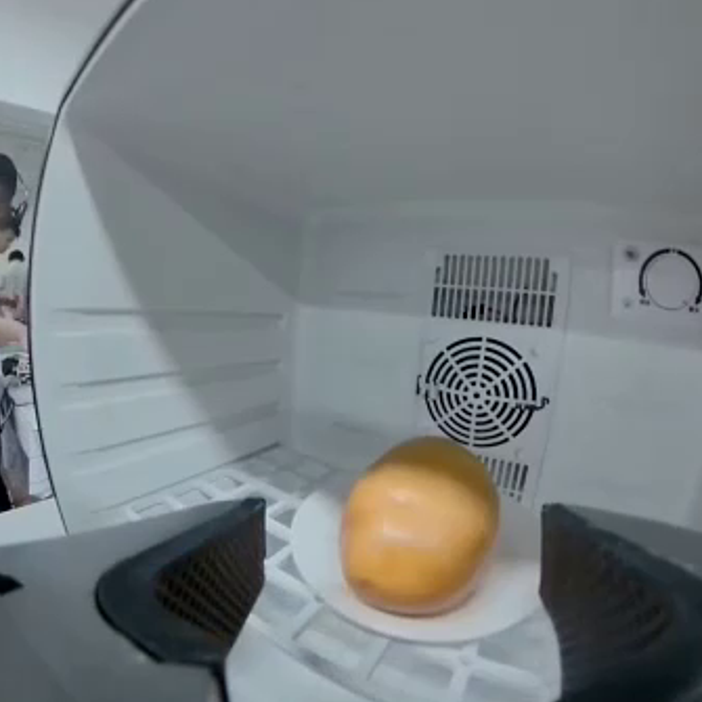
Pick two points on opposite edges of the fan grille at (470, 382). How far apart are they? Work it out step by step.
Real span: about 8.8 cm
Opposite edges: (440, 352), (521, 433)
Apparent span = sqrt((521 - 440)^2 + (433 - 352)^2) = 115 px
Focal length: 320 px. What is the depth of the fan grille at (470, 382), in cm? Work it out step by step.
Distance = focal length * real span / apparent span = 320 * 8.8 / 115 = 24.5 cm
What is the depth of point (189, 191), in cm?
19.3
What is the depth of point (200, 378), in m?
0.217
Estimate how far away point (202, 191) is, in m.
0.201
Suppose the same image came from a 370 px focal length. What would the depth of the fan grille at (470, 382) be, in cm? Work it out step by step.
Distance = focal length * real span / apparent span = 370 * 8.8 / 115 = 28.3 cm
